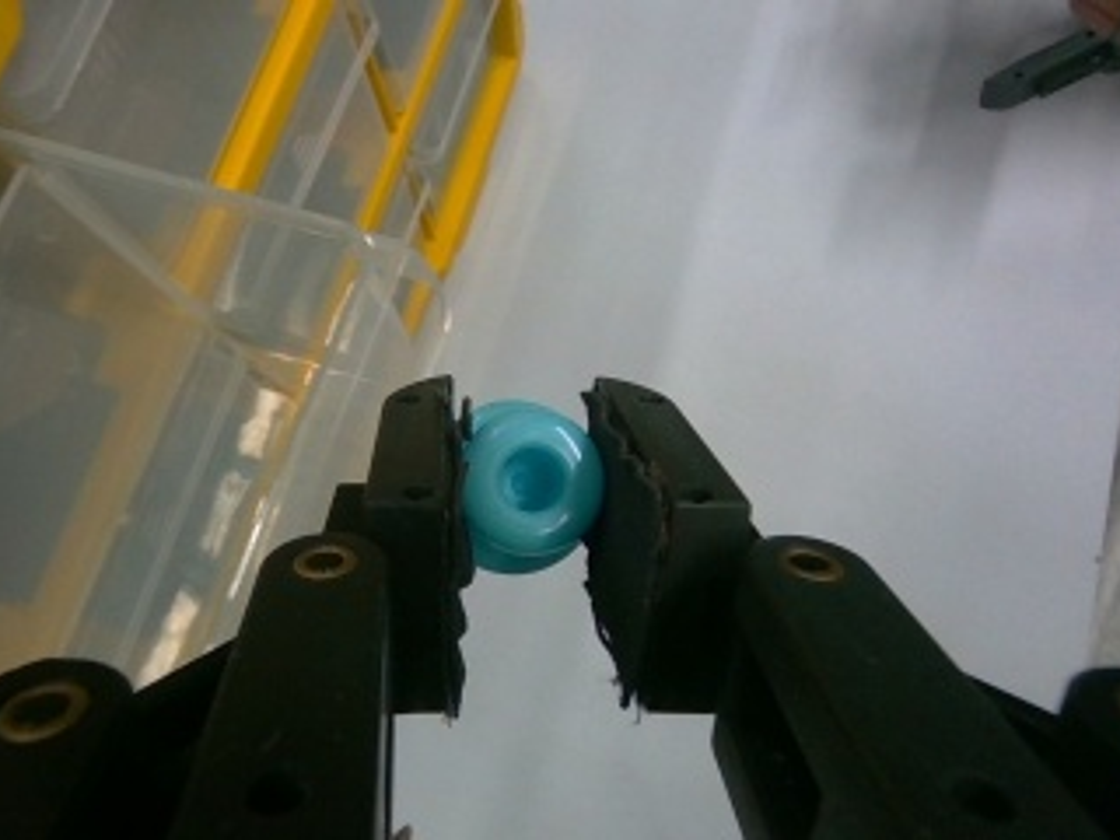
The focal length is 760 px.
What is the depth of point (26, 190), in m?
0.133
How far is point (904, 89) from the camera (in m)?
0.426
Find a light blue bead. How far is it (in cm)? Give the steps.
Pixel: (537, 481)
Edge pixels: (526, 571), (540, 407)
Size in the image = √((540 - 526)² + (571 - 407)²) = 165 px
Physical size ≈ 2.1 cm
Depth = focal length · physical size / size in the image = 760 · 2.1 / 165 = 9.7 cm
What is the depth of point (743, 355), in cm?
40.0
